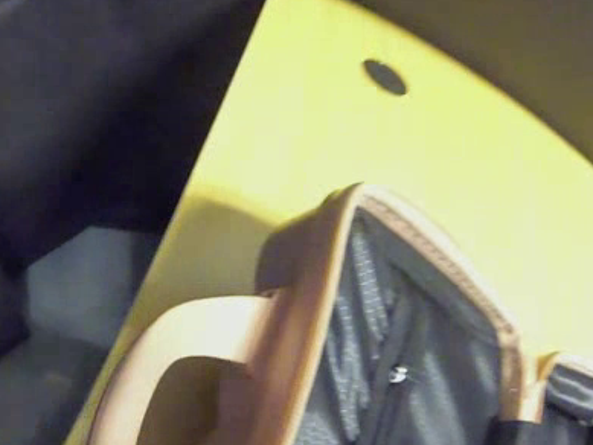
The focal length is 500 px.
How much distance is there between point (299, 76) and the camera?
0.39 meters

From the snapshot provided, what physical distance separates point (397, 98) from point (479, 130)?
10.7cm

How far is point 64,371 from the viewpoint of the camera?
80.8 cm

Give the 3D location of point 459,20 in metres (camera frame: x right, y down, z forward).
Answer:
(0.182, -0.222, 0.437)

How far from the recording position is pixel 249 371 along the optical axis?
6.93 inches

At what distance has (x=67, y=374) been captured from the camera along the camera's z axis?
2.652 ft

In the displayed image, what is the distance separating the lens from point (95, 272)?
0.90 m

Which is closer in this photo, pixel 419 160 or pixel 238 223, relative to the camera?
pixel 238 223

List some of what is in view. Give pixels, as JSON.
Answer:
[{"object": "suitcase", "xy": [354, 413]}]

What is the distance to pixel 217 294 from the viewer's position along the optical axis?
0.27m

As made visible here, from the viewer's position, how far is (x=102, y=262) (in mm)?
917

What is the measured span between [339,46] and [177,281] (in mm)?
299

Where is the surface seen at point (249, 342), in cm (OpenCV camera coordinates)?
(-1.6, 4.9, 17.6)

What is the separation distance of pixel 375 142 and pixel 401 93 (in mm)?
89

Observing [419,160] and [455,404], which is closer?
[455,404]

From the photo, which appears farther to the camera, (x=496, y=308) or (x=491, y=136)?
(x=491, y=136)

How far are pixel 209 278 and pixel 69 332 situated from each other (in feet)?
2.33

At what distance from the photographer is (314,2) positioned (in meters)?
0.45
